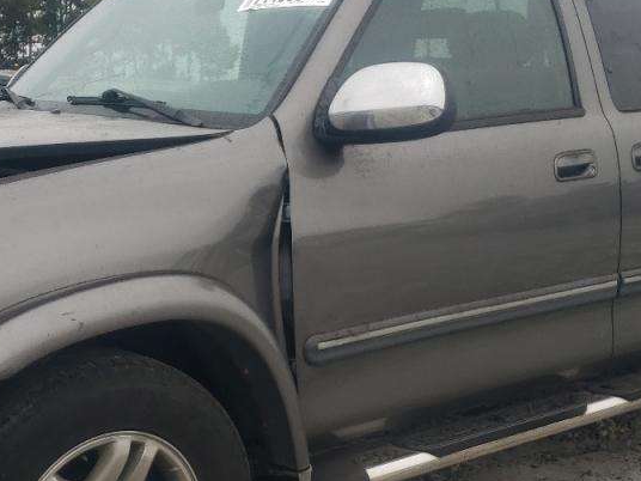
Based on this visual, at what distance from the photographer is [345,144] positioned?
2930 mm

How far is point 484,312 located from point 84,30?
1.79 m

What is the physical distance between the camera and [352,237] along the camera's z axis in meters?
2.94

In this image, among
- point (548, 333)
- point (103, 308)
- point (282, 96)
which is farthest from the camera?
point (548, 333)

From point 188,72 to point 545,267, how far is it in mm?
1251

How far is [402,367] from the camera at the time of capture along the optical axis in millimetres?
3132

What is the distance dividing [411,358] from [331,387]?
0.29 m

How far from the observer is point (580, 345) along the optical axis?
363 centimetres

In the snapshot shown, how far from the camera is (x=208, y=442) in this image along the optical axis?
2.70 m

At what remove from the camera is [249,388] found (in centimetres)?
283

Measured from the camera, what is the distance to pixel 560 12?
368 cm

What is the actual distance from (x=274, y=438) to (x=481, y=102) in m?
1.23

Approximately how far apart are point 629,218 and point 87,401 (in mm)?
1986

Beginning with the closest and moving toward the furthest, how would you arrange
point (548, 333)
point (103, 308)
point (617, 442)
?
point (103, 308) → point (548, 333) → point (617, 442)

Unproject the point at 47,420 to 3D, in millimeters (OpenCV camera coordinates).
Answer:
(-606, 399, 2416)

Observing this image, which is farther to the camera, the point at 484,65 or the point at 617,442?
the point at 617,442

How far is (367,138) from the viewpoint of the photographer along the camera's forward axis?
288 cm

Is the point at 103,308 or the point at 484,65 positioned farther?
the point at 484,65

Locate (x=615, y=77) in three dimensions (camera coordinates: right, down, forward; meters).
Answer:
(1.00, -0.55, 3.74)

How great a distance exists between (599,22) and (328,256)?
151cm

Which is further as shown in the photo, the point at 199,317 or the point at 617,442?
the point at 617,442

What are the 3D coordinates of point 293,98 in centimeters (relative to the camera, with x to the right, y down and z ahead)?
(-7, -38, 295)

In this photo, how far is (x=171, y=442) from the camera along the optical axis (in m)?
2.64
